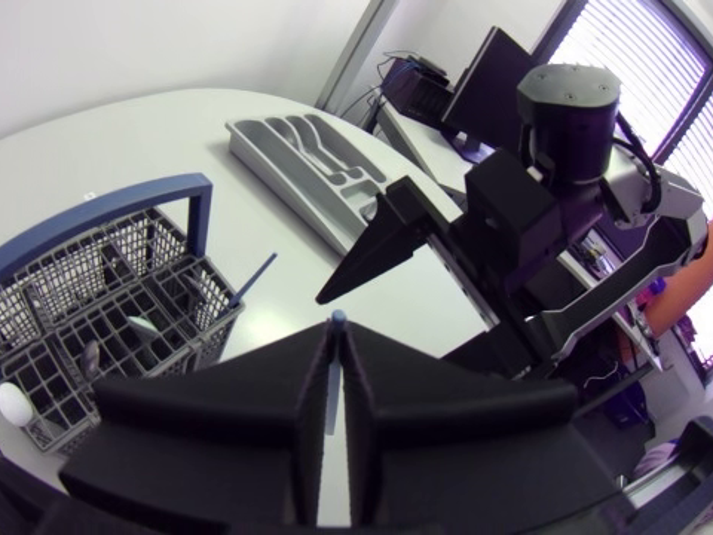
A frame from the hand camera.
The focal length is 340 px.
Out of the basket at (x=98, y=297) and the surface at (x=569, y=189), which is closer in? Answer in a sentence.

Of the surface at (x=569, y=189) and the basket at (x=98, y=297), the one nearer the lens is the surface at (x=569, y=189).

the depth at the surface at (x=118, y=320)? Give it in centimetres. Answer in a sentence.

Looking through the camera, the surface at (x=118, y=320) is about 21.0 cm away.

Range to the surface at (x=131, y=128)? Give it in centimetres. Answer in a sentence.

The estimated depth of the surface at (x=131, y=128) from the camera is 50.5 cm.

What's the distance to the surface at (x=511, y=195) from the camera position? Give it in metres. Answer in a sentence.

The estimated depth of the surface at (x=511, y=195) from the camera is 0.140 m.

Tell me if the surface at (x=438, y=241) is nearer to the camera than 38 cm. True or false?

True

